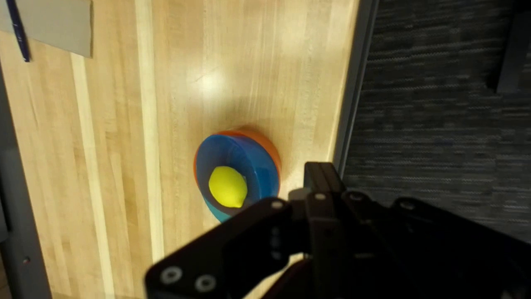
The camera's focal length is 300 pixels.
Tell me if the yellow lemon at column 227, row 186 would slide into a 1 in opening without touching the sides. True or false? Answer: False
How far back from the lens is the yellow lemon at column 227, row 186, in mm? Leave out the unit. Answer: 381
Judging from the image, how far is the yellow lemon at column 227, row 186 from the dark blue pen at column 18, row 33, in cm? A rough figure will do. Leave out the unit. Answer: 43
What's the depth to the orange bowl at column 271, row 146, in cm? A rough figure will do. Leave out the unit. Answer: 39
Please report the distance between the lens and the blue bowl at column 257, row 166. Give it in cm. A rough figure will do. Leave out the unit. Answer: 33
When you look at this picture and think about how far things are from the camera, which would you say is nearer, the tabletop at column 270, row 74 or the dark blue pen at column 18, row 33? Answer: tabletop
